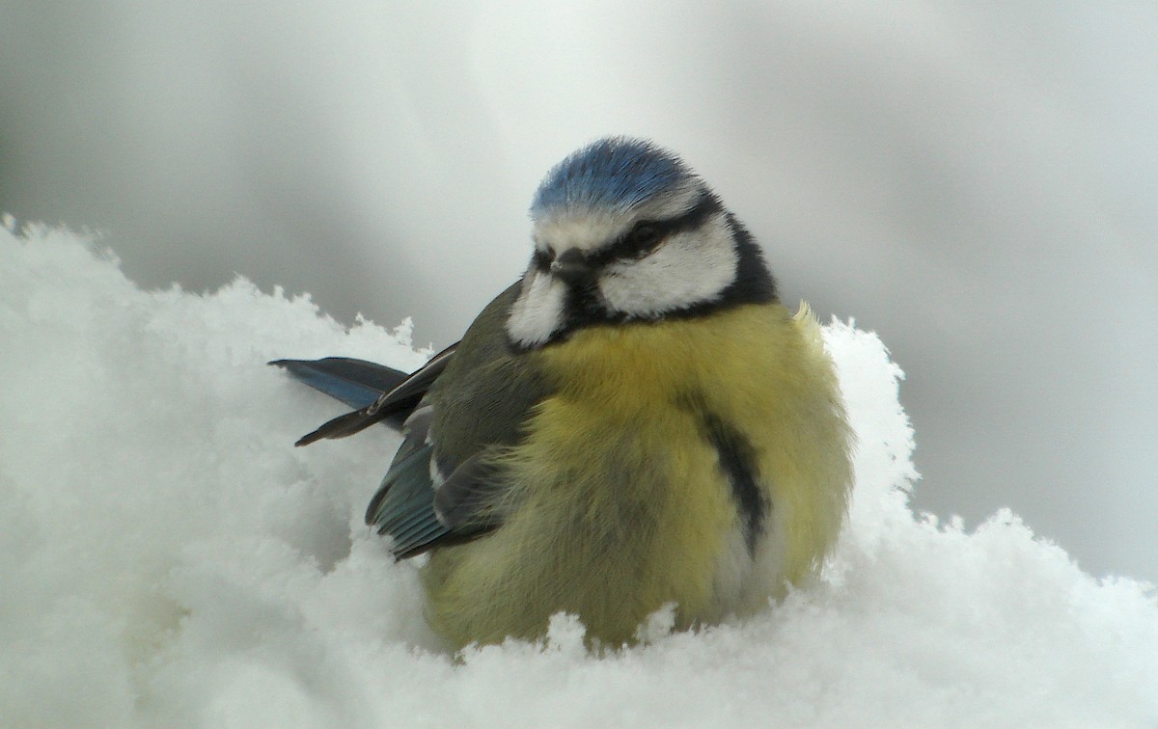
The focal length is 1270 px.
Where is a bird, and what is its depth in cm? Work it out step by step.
Pixel: (614, 423)
Edges: (424, 608), (771, 276)
Size in the image = sqrt((771 - 424)^2 + (608 - 276)^2) = 480 px
Actual size ≈ 6.4 cm
Depth = focal length * actual size / size in the image = 1270 * 6.4 / 480 = 16.9 cm
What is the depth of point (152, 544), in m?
0.156
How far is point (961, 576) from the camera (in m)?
0.181
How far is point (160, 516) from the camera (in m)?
0.159
